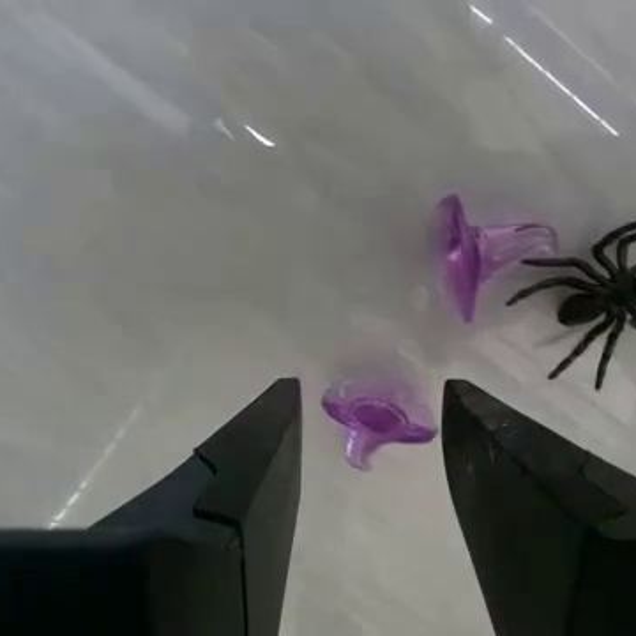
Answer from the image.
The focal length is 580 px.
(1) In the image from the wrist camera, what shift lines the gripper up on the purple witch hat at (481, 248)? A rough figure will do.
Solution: right by 2 cm, up by 3 cm
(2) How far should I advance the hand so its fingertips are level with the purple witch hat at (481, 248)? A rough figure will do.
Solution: 1 cm
